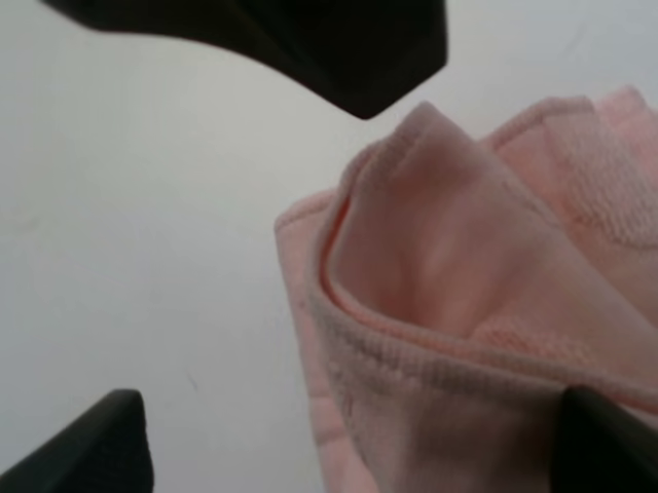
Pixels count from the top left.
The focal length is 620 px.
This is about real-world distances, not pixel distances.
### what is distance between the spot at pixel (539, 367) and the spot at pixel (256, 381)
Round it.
11 centimeters

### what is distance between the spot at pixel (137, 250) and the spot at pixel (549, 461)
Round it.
17 centimeters

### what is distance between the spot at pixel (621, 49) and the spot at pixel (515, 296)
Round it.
9 centimeters

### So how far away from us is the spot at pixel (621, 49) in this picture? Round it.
19 centimeters

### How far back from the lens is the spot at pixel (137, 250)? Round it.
24 centimeters

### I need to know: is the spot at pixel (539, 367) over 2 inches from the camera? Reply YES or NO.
YES

